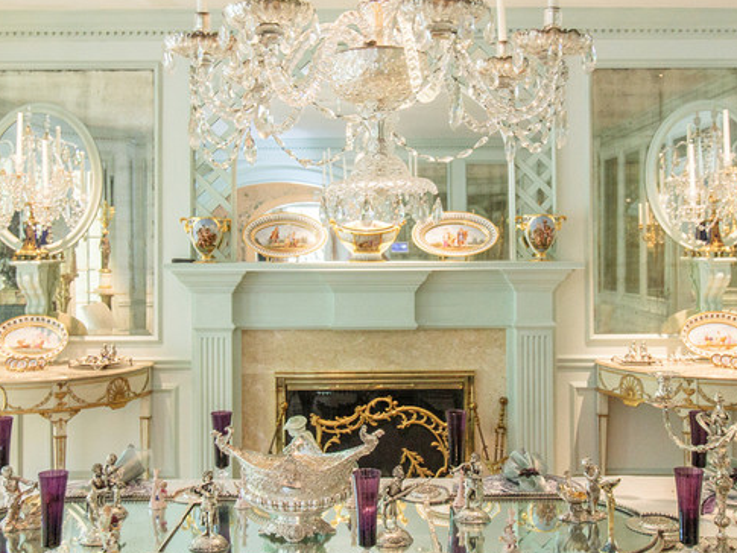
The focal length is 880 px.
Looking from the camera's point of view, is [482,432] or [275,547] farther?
[482,432]

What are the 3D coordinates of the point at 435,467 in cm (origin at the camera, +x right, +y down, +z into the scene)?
(32, 90, 417)

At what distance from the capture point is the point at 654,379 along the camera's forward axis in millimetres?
3744

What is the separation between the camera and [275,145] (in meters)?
4.20

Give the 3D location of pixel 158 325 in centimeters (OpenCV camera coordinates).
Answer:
(-99, 23, 417)

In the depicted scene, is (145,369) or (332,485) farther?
(145,369)

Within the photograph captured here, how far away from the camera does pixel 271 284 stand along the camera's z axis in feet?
13.3

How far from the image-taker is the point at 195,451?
4040mm

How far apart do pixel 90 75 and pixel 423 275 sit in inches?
73.3

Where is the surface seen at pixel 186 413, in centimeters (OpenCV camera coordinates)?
(-86, 64, 416)

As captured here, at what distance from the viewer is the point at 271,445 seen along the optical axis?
3938 millimetres

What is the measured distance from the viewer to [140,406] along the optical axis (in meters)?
4.13

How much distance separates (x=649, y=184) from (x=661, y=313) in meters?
0.62

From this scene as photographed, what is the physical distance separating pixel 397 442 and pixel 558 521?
7.66ft

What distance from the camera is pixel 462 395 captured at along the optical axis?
4116 millimetres

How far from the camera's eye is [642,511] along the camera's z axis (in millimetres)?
2054

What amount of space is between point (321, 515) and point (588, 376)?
2528 mm

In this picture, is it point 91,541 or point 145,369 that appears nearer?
point 91,541

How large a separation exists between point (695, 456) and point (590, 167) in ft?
8.32

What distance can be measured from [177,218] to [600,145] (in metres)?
2.05

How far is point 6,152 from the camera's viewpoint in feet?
13.7
